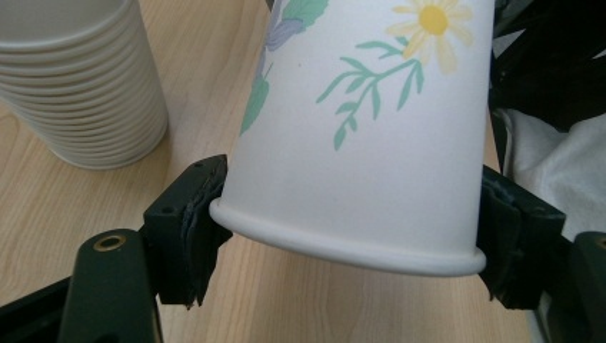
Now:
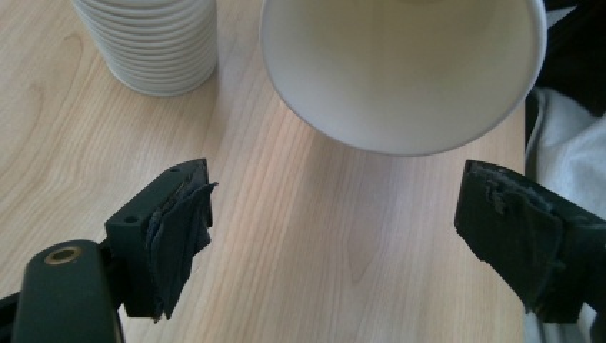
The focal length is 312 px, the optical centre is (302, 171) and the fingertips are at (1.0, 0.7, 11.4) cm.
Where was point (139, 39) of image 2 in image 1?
[77, 115]
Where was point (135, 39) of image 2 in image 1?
[72, 116]
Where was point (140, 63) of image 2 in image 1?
[81, 138]
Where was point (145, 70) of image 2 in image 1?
[87, 144]
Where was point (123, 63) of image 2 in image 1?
[62, 141]
